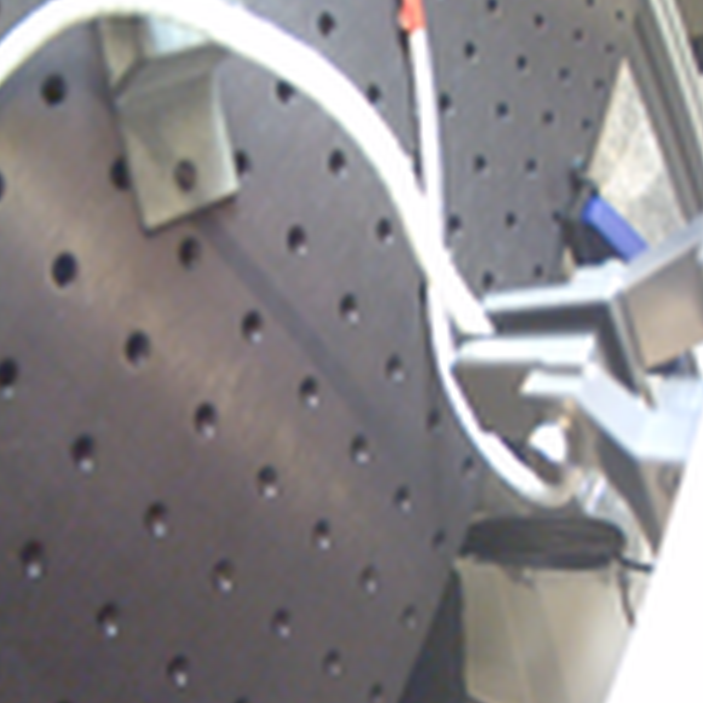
Operator: What distance is pixel column 365, row 400 from the camera at?
Robot: 19.6 cm
Operator: what depth is the grey clip @ column 164, row 135 at
Robot: 14.9 cm
Operator: When you look at this picture and think about how far things are from the camera, which would you say is nearer, pixel column 452, row 636 or pixel column 440, row 31?
Robot: pixel column 440, row 31
